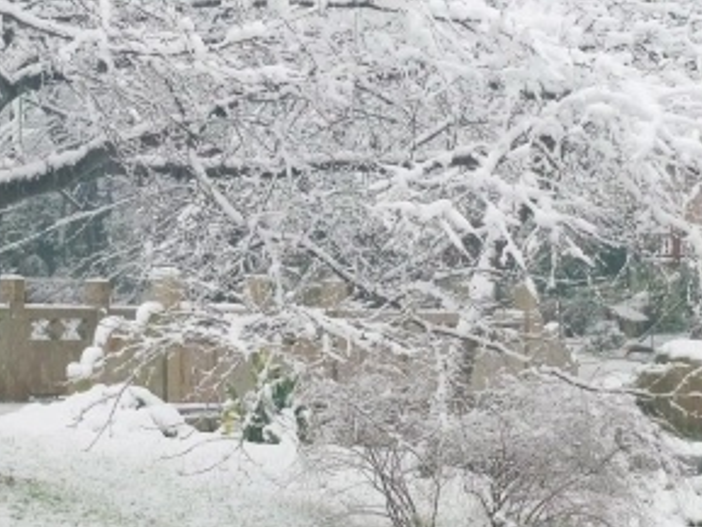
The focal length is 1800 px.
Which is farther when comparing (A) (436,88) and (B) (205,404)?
(B) (205,404)

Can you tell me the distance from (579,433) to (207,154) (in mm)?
2966

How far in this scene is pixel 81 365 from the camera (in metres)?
16.1

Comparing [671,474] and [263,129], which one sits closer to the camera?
[263,129]

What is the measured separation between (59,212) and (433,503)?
1712 centimetres

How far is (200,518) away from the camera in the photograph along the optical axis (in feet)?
36.1

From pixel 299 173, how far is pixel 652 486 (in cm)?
378

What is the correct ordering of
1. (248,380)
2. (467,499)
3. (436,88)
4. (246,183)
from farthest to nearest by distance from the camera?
1. (248,380)
2. (467,499)
3. (246,183)
4. (436,88)

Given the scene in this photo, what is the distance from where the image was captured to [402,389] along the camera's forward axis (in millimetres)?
10904

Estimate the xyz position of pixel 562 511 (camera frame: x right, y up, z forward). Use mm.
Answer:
(1254, -1471, 10735)

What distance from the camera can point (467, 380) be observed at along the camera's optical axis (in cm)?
1164

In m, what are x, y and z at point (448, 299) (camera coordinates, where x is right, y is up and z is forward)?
(0.50, -0.19, 9.19)

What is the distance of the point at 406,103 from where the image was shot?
862 centimetres

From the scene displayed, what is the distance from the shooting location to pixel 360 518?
1153cm

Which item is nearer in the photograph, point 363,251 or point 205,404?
point 363,251

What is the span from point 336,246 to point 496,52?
3561 millimetres

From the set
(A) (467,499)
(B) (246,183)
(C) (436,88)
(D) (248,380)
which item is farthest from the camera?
(D) (248,380)

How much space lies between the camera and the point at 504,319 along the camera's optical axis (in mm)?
10036

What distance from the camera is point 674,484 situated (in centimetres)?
1145

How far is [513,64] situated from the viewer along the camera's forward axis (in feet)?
23.0

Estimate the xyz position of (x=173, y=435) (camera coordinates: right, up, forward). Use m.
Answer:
(-1.37, -1.34, 13.95)

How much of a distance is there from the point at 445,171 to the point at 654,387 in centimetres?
909

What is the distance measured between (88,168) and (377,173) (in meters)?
1.95
